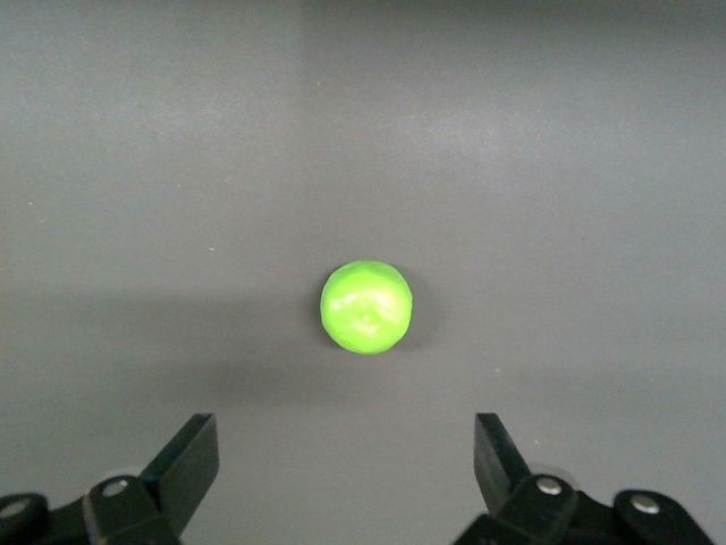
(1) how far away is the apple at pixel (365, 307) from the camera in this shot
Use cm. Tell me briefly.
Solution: The depth at the apple at pixel (365, 307) is 34.3 cm.
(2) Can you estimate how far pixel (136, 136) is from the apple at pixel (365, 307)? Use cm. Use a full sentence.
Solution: The actual distance between the apple at pixel (365, 307) and pixel (136, 136) is close to 24.9 cm.
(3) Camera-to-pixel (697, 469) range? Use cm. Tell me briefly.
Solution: The depth at pixel (697, 469) is 44.8 cm.
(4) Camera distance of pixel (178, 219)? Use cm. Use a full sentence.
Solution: As far as I can tell, pixel (178, 219) is 39.3 cm from the camera.
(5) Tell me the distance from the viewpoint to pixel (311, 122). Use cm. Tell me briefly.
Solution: Looking through the camera, pixel (311, 122) is about 37.9 cm away.
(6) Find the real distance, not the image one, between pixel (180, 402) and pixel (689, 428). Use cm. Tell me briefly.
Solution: Straight-line distance, pixel (180, 402) to pixel (689, 428): 50.8 cm.
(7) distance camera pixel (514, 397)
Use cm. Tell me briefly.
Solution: The z-distance from the camera to pixel (514, 397) is 43.0 cm.
